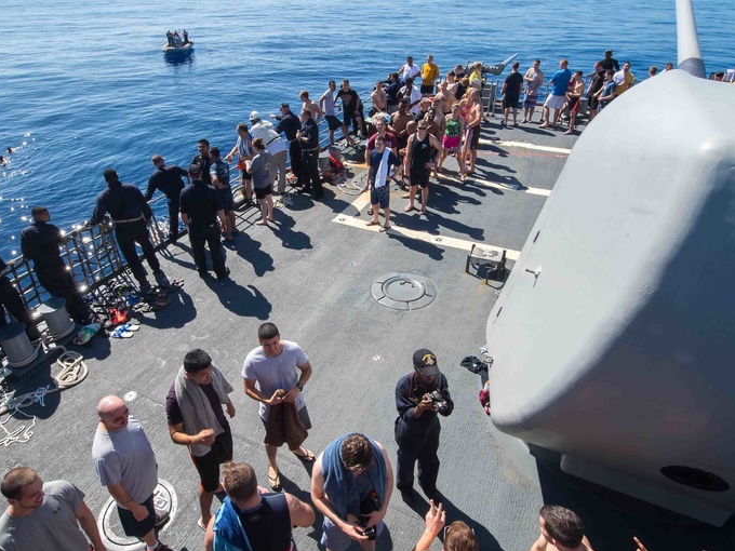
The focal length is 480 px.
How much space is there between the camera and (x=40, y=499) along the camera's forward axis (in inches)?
126

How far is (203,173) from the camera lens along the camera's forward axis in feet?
28.6

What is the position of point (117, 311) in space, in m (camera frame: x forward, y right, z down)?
(7.57, -3.99, 0.56)

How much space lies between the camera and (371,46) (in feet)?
200

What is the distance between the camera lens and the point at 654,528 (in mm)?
4786

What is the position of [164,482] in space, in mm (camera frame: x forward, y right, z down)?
(5163, -2165, 2190)

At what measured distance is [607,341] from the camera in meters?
3.06

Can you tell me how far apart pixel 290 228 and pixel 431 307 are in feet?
12.9

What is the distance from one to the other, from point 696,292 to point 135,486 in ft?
13.9

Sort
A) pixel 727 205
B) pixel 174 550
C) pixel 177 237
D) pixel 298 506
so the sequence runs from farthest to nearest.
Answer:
pixel 177 237
pixel 174 550
pixel 298 506
pixel 727 205

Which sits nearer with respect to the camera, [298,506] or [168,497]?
[298,506]

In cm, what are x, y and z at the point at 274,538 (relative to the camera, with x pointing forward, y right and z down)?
(324, -62, 173)

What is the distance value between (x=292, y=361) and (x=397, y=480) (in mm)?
1717

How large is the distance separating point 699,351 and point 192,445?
3882 mm

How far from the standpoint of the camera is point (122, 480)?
3.88m

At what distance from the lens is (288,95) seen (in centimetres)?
3955

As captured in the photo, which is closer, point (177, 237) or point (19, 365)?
point (19, 365)

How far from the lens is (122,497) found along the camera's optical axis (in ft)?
12.6

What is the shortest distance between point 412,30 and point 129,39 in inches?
1754

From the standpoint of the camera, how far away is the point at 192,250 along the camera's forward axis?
8437 millimetres

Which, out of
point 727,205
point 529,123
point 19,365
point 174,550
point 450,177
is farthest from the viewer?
point 529,123

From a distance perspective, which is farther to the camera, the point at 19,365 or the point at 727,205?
the point at 19,365

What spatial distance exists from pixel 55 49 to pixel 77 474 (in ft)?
262
